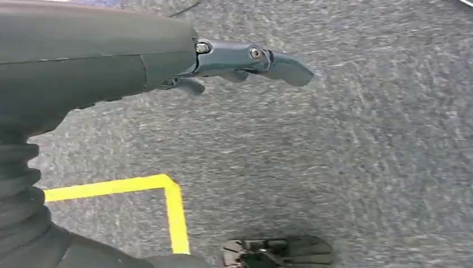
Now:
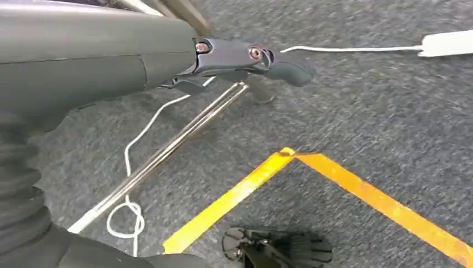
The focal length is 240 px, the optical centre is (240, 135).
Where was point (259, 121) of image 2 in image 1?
[248, 126]
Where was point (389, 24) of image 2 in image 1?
[369, 34]
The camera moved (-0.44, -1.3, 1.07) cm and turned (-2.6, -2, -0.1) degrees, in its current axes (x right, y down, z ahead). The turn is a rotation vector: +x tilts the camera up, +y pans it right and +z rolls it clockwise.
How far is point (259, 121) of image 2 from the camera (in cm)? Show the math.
In image 1: (248, 126)
Lens distortion: small
With the camera's turn undone = (248, 126) rotated by (2.6, 2, 0.1) degrees = (256, 115)
Shift in y = 115 - 121 = -6 px, too small to triangulate
Estimated depth ≈ 45.0 cm
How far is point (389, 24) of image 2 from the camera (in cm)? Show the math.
In image 1: (369, 34)
Lens distortion: small
With the camera's turn undone = (369, 34) rotated by (2.6, 2, 0.1) degrees = (383, 19)
Shift in x = 383 - 389 = -6 px, too small to triangulate
Estimated depth ≈ 41.0 cm
